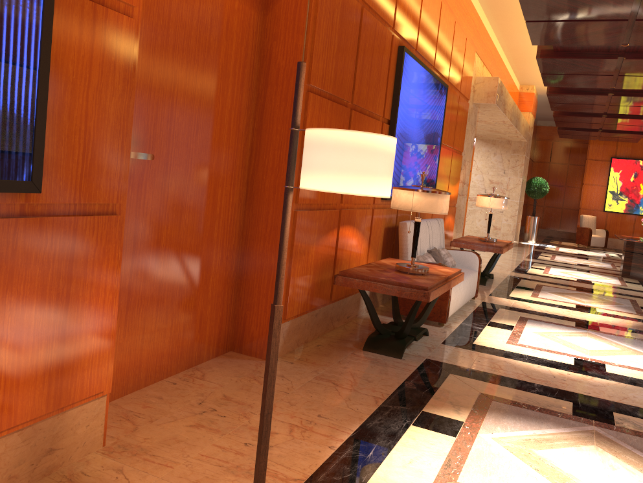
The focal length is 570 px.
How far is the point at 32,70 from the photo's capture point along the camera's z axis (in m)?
1.85

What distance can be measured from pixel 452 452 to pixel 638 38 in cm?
594

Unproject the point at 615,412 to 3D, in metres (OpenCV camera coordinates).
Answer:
(1.87, 1.08, 3.69)

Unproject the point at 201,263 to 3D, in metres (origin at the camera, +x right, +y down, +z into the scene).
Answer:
(-0.75, 0.14, 3.60)

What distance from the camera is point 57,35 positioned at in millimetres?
1976

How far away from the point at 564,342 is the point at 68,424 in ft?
14.6

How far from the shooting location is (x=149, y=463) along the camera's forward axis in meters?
2.48

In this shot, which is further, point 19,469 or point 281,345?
point 281,345

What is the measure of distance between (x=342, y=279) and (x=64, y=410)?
2.30 metres

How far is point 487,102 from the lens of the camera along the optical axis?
9.18 metres

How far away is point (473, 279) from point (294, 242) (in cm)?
326

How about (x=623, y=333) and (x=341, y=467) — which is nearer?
(x=341, y=467)

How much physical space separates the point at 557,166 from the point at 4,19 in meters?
21.4

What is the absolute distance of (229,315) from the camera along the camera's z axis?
3995 millimetres

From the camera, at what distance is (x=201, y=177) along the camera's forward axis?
346 cm

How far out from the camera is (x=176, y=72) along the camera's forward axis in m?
3.12

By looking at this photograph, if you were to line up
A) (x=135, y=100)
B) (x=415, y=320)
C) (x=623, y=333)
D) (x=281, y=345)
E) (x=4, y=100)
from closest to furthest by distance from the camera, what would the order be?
(x=4, y=100)
(x=135, y=100)
(x=281, y=345)
(x=415, y=320)
(x=623, y=333)

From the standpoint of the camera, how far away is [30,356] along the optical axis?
208cm

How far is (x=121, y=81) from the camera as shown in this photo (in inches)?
89.6

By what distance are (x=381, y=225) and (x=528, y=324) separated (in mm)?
1881

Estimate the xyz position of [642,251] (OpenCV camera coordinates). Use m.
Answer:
(5.92, 0.19, 10.65)

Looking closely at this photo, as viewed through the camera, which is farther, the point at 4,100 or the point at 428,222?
the point at 428,222

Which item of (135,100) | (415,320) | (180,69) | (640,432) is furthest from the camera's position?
(415,320)
